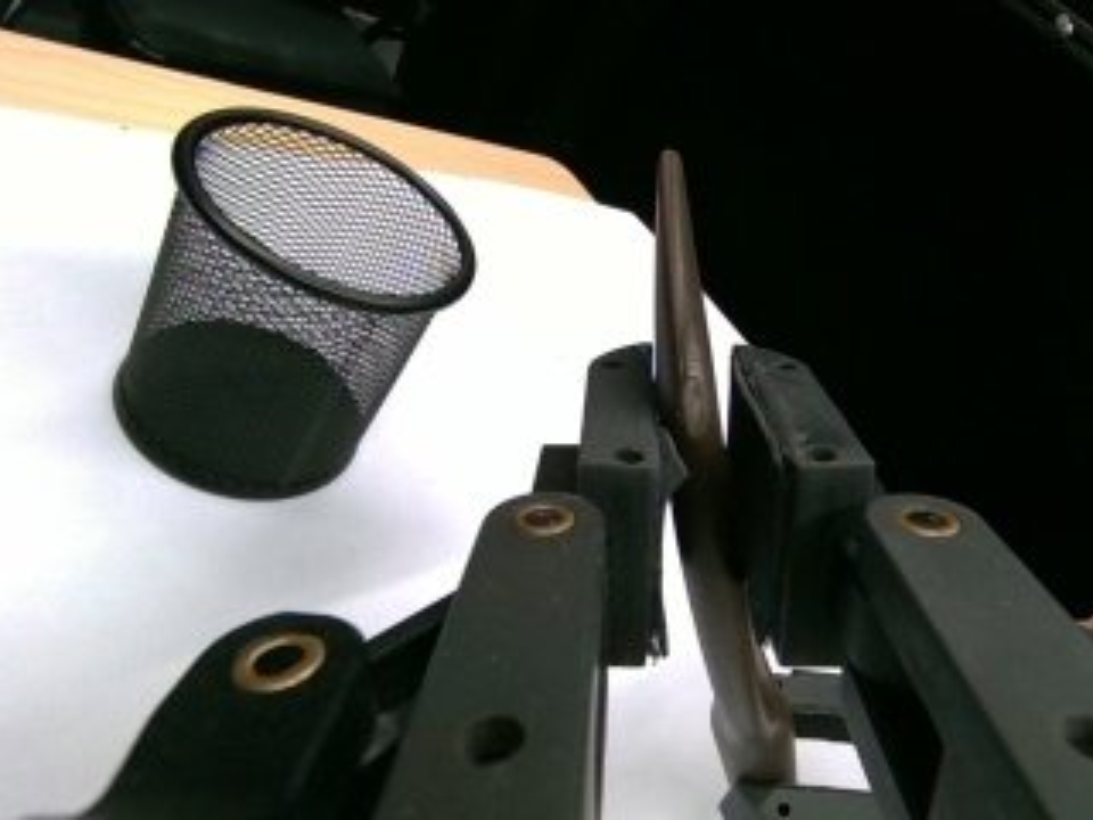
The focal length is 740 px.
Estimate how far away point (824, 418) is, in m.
0.091
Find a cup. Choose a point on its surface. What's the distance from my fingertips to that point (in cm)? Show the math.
Where the fingertips would meet: pixel (707, 423), depth ≈ 11.2 cm
Cup: pixel (251, 319), depth ≈ 20.4 cm
Ahead = object depth − fingertip depth = 20.4 − 11.2 = 9.2 cm
Right of the fingertips ≈ -11.8 cm
Down from the fingertips ≈ -2.7 cm
Straight-line distance = √(ahead² + right² + down²) = √(9.2² + (-11.8)² + (-2.7)²) = 15.2 cm
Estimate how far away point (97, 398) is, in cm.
24.4
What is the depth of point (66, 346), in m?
0.250
